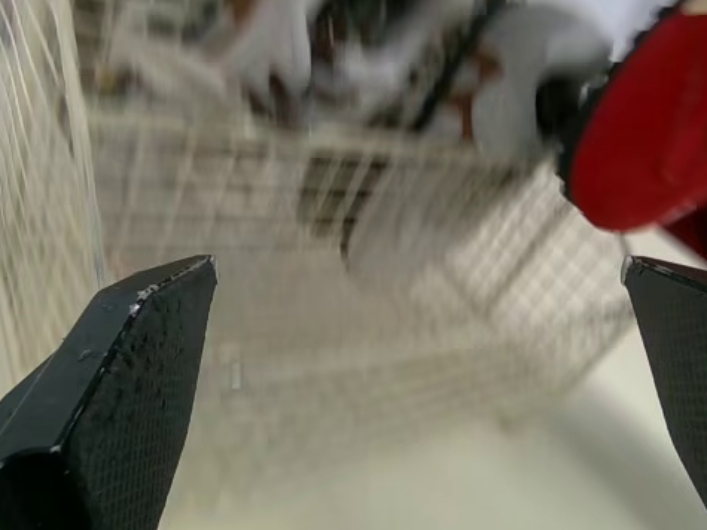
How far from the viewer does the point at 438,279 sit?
1.184 feet

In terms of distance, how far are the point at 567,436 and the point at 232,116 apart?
0.27 metres

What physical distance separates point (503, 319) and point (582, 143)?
0.18 meters

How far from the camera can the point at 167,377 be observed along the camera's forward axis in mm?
80

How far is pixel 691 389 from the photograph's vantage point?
0.08m

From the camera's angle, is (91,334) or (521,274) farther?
(521,274)

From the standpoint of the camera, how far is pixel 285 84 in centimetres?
15.8

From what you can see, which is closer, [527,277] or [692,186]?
[692,186]

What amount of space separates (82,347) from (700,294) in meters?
0.08

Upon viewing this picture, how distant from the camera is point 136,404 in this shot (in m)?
0.07

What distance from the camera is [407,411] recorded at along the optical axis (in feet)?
0.96

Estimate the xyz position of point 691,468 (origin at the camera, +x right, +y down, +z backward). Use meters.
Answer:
(0.047, 0.028, -0.082)

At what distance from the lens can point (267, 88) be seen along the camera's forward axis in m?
0.16

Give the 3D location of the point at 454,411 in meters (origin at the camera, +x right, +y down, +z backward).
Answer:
(0.053, 0.076, -0.308)

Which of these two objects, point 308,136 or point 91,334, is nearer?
point 91,334

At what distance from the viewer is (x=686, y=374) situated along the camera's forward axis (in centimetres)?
8.3

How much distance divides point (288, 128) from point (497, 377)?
0.750 feet

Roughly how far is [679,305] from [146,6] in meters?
0.19

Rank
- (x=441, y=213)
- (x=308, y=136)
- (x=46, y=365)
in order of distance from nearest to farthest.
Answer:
(x=46, y=365) → (x=308, y=136) → (x=441, y=213)

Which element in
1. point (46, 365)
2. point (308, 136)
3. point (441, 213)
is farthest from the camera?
point (441, 213)

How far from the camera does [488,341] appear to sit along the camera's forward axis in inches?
13.72

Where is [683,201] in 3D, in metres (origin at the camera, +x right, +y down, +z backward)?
(0.102, -0.020, -0.177)

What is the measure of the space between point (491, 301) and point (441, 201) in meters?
0.12
